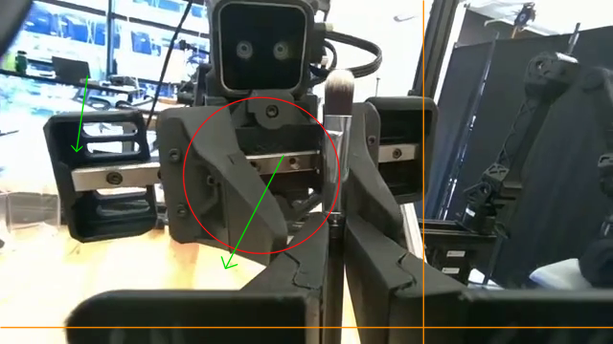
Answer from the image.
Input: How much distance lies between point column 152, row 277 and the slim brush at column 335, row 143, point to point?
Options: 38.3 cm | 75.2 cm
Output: 38.3 cm
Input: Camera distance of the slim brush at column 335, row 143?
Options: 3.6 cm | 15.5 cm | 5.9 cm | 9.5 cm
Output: 9.5 cm
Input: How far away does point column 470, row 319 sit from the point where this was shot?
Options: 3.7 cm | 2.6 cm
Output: 3.7 cm
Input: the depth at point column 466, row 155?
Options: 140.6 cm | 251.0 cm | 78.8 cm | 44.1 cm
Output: 251.0 cm
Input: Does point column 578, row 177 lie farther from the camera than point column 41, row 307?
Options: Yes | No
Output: Yes
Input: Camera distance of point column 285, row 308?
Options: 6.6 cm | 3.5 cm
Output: 3.5 cm
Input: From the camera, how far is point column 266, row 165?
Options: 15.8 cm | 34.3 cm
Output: 15.8 cm
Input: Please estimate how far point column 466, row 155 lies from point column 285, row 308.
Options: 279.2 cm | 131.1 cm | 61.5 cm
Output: 279.2 cm
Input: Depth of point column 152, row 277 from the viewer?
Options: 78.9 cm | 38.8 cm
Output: 38.8 cm
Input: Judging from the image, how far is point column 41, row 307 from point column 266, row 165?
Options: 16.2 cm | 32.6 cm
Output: 32.6 cm
